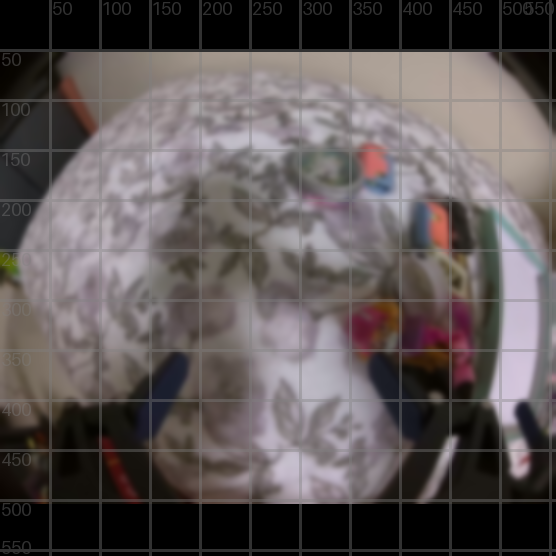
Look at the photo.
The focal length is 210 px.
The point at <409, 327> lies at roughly 5.0 inches from the camera.
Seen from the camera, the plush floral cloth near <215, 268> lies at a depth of 7.0 inches.
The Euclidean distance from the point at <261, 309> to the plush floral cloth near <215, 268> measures 2.1 inches.
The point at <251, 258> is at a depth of 7.1 inches.
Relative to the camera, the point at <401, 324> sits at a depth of 5.2 inches.
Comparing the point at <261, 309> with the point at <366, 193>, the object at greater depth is the point at <366, 193>.
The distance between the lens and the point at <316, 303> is 6.7 inches.
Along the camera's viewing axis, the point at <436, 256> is 5.9 inches out.
